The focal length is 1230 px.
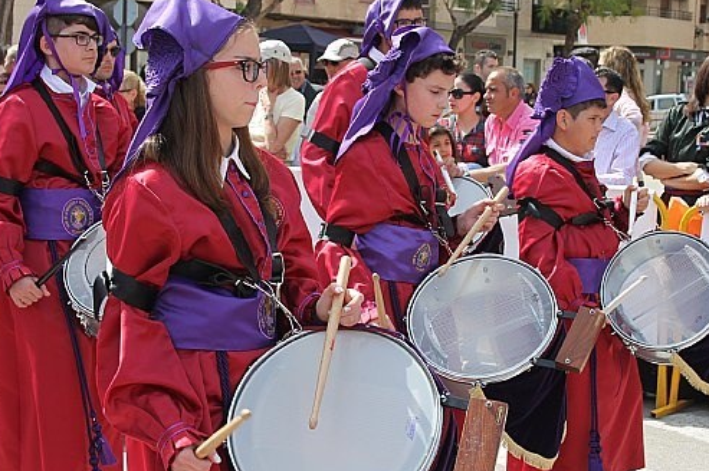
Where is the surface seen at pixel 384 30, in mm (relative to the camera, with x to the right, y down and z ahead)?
(136, -923, 5551)

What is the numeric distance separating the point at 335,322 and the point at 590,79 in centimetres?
232

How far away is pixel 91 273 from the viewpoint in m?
4.42

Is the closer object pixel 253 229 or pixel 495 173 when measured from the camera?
pixel 253 229

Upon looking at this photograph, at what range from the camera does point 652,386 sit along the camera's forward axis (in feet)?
24.7

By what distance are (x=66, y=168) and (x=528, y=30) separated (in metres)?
49.7

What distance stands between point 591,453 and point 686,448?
1732 mm

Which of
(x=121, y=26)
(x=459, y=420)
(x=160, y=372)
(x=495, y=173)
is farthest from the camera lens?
(x=121, y=26)

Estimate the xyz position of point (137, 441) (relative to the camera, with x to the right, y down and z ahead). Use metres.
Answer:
(-0.55, 0.53, 3.14)

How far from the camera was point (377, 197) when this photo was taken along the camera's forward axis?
14.9 feet

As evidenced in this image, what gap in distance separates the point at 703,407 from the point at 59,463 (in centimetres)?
425

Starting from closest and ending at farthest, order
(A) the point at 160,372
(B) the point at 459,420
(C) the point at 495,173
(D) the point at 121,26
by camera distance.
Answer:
(A) the point at 160,372, (B) the point at 459,420, (C) the point at 495,173, (D) the point at 121,26

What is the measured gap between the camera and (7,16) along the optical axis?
2275 centimetres

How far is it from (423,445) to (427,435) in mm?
30

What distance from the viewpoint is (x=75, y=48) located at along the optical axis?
15.4ft

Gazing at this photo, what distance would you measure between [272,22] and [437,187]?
35521 mm

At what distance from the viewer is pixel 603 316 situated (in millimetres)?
4431

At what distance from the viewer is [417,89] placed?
454 centimetres

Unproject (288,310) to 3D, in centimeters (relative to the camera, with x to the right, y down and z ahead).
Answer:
(-18, 20, 326)

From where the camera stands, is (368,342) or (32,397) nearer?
(368,342)

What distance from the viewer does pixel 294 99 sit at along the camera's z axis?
899 centimetres

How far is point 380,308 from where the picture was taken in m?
3.52
